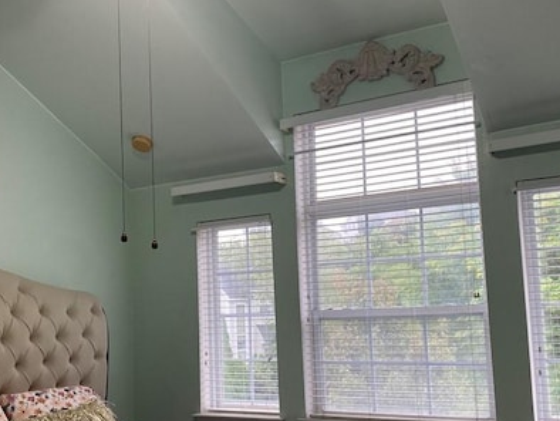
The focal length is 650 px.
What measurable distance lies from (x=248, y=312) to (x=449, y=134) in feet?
5.20

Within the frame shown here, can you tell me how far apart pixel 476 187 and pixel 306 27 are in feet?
4.36

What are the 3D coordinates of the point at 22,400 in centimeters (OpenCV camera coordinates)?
(-122, 90, 301)

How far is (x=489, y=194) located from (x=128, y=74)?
2044 mm

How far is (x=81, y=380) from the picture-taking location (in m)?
3.60

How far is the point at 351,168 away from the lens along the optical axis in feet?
12.6

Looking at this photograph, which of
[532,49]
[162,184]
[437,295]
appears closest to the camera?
[532,49]

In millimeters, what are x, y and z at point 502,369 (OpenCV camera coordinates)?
(1116, 797, 3283)

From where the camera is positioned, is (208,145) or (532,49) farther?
(208,145)

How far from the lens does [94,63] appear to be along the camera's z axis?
3.56 metres

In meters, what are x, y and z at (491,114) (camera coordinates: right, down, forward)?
(1.05, -0.47, 3.32)

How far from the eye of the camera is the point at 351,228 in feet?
12.4

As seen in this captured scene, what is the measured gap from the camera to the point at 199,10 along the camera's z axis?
11.4ft

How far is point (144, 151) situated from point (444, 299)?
6.61 feet

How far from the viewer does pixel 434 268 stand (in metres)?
3.53

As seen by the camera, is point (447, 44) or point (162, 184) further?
point (162, 184)

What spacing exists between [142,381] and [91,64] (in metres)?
2.05

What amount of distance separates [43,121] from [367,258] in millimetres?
2051

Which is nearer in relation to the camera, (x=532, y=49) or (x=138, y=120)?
(x=532, y=49)

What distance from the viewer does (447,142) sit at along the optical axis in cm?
357

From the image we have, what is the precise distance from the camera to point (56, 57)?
3525 mm

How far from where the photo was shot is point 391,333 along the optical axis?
3597 millimetres

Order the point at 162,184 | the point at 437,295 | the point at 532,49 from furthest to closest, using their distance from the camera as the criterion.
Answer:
the point at 162,184 → the point at 437,295 → the point at 532,49
